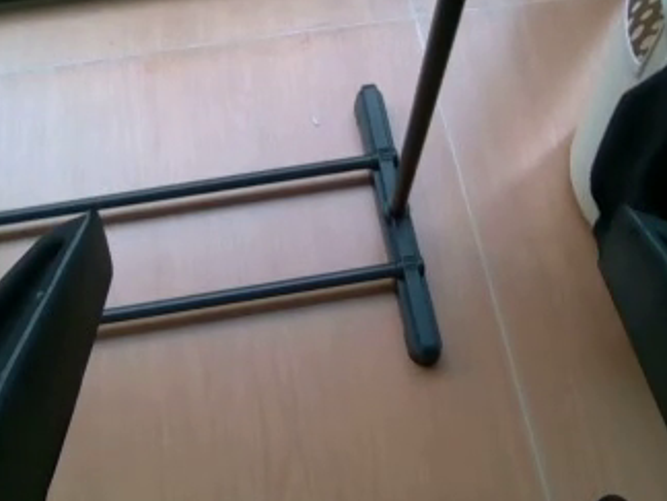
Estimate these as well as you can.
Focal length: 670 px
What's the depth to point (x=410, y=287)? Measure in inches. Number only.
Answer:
29.5
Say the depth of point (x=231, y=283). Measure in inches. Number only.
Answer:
29.9
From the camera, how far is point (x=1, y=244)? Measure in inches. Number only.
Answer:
30.1
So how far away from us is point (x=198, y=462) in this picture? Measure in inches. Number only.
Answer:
27.1
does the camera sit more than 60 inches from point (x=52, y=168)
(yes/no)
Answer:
No
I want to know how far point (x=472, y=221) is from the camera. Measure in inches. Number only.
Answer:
31.4
